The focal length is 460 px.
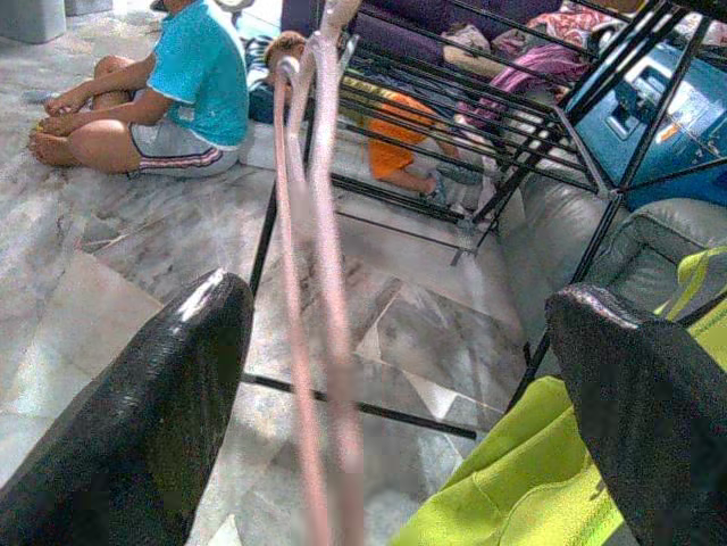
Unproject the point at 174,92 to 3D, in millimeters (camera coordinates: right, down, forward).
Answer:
(-454, -413, 1085)

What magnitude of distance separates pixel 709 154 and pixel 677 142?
0.061 m

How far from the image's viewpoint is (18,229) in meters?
0.992

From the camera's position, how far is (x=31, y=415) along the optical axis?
2.477 feet

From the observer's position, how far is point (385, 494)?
32.61 inches

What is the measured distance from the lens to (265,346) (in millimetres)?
968

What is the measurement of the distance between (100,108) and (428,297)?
3.419ft

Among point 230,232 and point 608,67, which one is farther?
point 230,232

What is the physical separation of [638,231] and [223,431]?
920mm

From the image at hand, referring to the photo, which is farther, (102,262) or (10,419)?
(102,262)

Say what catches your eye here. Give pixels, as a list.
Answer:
- grey sofa [550, 237]

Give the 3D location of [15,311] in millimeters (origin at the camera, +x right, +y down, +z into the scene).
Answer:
(-665, 83, 867)

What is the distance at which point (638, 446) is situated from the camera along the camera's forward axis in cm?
7.3

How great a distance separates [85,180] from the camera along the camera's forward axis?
1.151m

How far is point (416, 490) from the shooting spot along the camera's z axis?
0.849 m

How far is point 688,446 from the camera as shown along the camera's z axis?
62 mm

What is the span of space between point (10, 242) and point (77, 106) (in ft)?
1.568

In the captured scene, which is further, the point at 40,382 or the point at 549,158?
the point at 549,158
